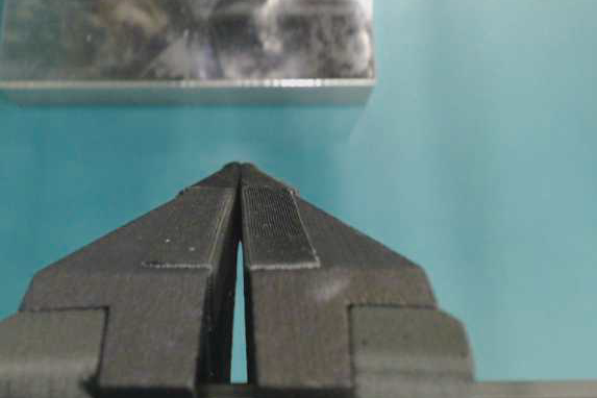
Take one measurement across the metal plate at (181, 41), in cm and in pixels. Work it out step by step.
True span ≈ 15.0 cm
Edge pixels: (5, 6), (371, 6)
Span in pixels = 371 − 5 = 366 px
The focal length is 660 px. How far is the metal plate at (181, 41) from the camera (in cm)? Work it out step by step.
Distance from the camera = focal length × true span / span in pixels = 660 × 15.0 / 366 = 27.0 cm
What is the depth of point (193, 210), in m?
0.12
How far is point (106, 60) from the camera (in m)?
0.27
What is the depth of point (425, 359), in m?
0.07
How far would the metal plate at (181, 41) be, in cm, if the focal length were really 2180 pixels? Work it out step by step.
Distance from the camera = focal length × true span / span in pixels = 2180 × 15.0 / 366 = 89.3 cm
